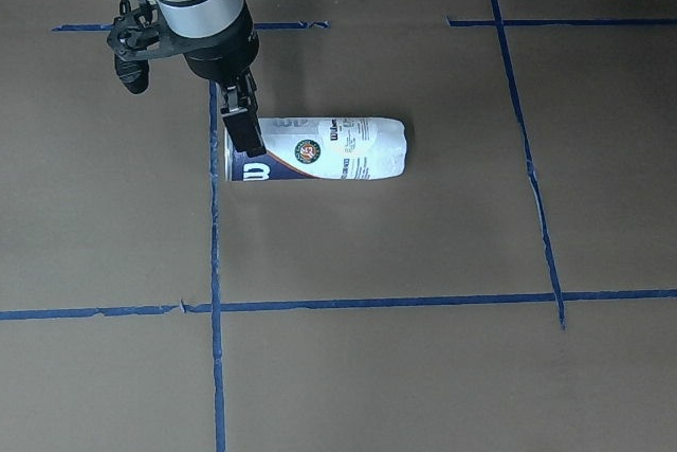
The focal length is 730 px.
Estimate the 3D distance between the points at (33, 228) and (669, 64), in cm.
87.4
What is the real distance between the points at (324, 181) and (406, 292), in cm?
16.9
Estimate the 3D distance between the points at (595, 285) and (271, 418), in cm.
41.7
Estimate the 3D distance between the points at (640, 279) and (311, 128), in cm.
43.2
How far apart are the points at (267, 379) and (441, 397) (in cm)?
19.4
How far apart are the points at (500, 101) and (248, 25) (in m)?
0.432
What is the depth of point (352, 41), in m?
0.994
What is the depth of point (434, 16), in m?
1.019
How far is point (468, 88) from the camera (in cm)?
97.2
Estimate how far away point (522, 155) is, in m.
0.932
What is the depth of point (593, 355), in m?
0.831
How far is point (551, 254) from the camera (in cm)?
88.0
